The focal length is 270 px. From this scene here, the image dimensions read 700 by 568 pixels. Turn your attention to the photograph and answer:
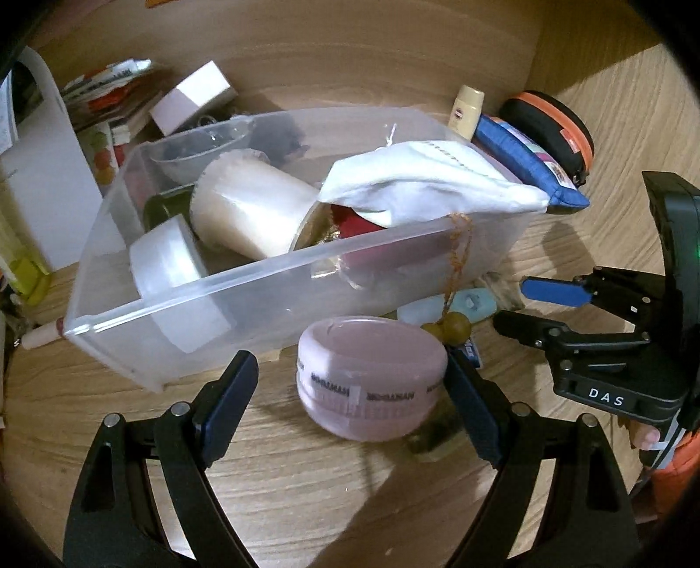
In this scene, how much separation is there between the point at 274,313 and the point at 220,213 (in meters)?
0.064

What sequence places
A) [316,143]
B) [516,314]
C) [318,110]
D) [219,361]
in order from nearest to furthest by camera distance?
[219,361]
[516,314]
[318,110]
[316,143]

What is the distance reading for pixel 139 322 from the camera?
7.1 cm

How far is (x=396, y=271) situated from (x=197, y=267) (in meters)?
0.086

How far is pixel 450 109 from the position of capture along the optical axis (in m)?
0.311

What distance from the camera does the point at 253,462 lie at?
10.7 cm

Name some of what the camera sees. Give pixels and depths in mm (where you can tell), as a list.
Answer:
- white cloth [433, 184]: 110 mm
- tabletop [306, 503]: 98 mm
- clear bin [245, 280]
- pink round tin [372, 378]: 83 mm

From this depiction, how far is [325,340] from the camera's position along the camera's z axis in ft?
0.327

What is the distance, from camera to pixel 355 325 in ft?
0.373

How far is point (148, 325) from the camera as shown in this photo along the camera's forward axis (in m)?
0.075

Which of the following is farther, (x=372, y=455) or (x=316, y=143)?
(x=316, y=143)

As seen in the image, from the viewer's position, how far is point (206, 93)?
15.7cm

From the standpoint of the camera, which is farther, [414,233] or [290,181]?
[290,181]

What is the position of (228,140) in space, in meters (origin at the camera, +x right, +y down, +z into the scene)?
(-0.097, -0.114, 0.175)

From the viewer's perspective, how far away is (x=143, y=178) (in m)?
0.147

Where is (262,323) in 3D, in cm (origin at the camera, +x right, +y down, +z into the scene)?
(-3.9, 1.6, 11.2)

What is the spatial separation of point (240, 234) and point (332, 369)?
0.287ft

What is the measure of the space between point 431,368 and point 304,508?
9.3cm
